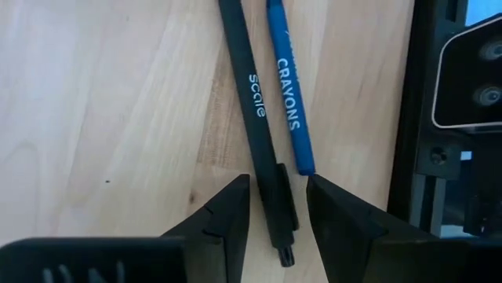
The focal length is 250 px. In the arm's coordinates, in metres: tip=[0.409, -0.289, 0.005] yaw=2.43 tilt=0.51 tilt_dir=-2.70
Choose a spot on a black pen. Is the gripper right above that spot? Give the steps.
Black pen: pixel (259, 125)
Where the gripper would land: (276, 188)
Gap right in the picture ≈ -0.009 m
Gap up in the picture ≈ 0.026 m
Picture right, in the arm's axes = (cos(yaw), sin(yaw)) = (cos(2.43), sin(2.43)) = (-0.757, 0.653)
Picture up, in the arm's axes = (-sin(yaw), cos(yaw)) = (-0.653, -0.757)
Move = gap right × picture right + gap up × picture up = -0.009 × (-0.757, 0.653) + 0.026 × (-0.653, -0.757) = (-0.010, -0.026) m
New position = tip + move = (0.409, -0.289) + (-0.010, -0.026) = (0.399, -0.315) m
Length of the move = √((-0.010)² + (-0.026)²) = 0.028 m
Lined up (within 0.02 m)? 0.028 ≥ 0.02, so no
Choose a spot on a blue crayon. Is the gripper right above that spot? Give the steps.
Blue crayon: pixel (289, 93)
Where the gripper would land: (276, 188)
Gap right in the picture ≈ 0.004 m
Gap up in the picture ≈ 0.041 m
Picture right, in the arm's axes = (cos(yaw), sin(yaw)) = (cos(2.43), sin(2.43)) = (-0.757, 0.653)
Picture up, in the arm's axes = (-sin(yaw), cos(yaw)) = (-0.653, -0.757)
Move = gap right × picture right + gap up × picture up = 0.004 × (-0.757, 0.653) + 0.041 × (-0.653, -0.757) = (-0.030, -0.028) m
New position = tip + move = (0.409, -0.289) + (-0.030, -0.028) = (0.379, -0.317) m
Length of the move = √((-0.030)² + (-0.028)²) = 0.041 m
Lined up (within 0.02 m)? 0.041 ≥ 0.02, so no
